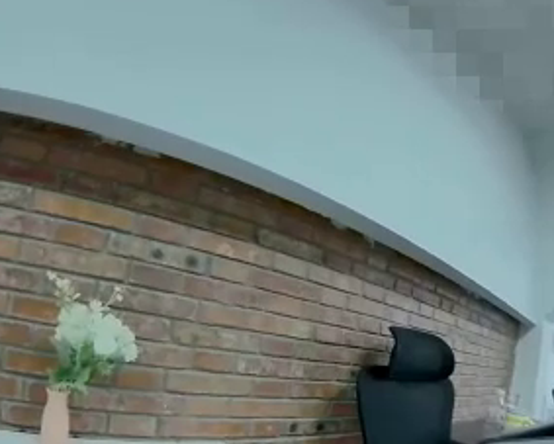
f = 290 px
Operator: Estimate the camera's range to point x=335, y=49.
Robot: 965mm
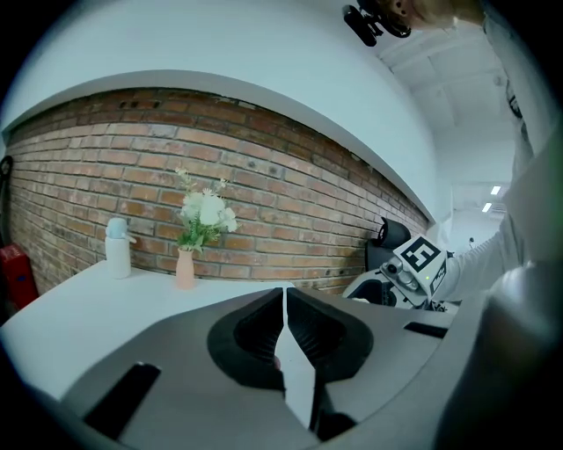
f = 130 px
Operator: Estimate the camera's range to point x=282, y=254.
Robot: 541mm
